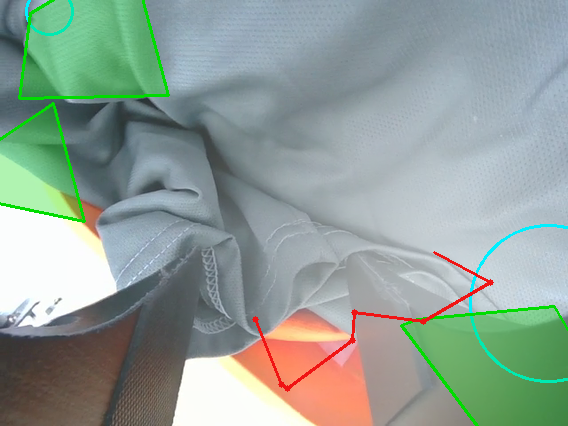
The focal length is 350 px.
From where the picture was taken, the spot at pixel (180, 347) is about 11.7 cm away.
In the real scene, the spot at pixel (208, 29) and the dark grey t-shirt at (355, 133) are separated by 6.4 cm, point to point.
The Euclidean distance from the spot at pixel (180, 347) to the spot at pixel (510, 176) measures 13.3 cm.
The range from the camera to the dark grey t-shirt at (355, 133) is 13.4 cm.
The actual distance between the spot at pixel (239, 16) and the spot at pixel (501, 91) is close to 8.9 cm.
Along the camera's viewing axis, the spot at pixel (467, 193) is 13.4 cm out.
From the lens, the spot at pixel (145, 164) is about 15.9 cm away.
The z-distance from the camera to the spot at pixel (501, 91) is 11.2 cm.
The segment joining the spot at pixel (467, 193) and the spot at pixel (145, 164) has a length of 13.7 cm.
